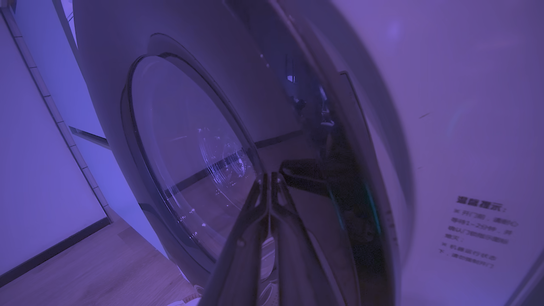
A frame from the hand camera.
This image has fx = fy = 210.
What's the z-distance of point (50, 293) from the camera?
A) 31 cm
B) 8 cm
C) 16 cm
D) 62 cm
D) 62 cm

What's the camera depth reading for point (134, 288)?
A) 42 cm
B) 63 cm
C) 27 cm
B) 63 cm

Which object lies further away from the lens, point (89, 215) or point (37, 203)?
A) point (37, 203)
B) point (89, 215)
B) point (89, 215)

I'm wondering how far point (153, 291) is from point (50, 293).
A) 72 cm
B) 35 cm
B) 35 cm

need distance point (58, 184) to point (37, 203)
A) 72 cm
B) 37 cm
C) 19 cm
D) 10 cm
D) 10 cm

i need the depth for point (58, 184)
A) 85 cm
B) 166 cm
A) 85 cm

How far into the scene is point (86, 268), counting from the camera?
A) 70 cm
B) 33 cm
A) 70 cm

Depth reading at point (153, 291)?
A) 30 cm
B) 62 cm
B) 62 cm

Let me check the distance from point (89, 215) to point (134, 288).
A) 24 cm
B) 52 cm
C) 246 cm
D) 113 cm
B) 52 cm

